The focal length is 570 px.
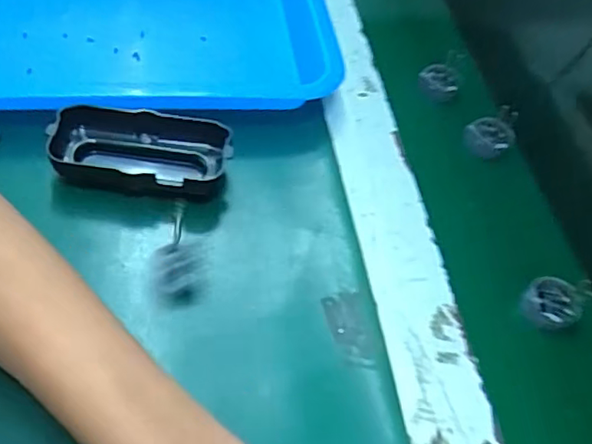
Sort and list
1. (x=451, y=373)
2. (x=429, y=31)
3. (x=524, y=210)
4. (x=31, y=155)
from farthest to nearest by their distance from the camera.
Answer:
(x=524, y=210) > (x=429, y=31) > (x=31, y=155) > (x=451, y=373)

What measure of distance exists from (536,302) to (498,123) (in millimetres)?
141

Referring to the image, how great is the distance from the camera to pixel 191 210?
34.4 cm

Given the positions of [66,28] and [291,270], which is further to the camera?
[66,28]

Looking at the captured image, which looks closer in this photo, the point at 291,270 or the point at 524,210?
the point at 291,270

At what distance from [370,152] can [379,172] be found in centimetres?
2.0

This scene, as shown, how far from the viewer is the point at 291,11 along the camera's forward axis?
52.9 centimetres

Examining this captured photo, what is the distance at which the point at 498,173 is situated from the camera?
24.76 inches

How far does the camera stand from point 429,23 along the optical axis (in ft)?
1.867

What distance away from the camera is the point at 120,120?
0.357 metres

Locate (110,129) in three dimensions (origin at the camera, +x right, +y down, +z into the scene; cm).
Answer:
(-12.0, -6.1, 35.8)

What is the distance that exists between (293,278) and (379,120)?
0.524 ft

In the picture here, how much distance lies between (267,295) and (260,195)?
0.078m

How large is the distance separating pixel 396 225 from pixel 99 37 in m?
0.266

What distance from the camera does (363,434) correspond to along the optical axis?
273 millimetres

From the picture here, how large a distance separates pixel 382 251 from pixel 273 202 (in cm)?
7.2

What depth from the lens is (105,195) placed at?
0.341 metres

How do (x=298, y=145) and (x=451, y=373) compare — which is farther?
(x=298, y=145)

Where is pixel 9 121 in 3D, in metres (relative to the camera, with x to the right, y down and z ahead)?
(-0.195, -0.070, 0.365)

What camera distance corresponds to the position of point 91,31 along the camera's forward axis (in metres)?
0.428

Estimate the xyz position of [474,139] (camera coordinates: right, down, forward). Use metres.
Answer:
(0.123, -0.058, 0.440)

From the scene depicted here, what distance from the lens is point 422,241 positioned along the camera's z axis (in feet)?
1.183

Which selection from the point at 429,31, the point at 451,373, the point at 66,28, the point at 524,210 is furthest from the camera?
the point at 524,210
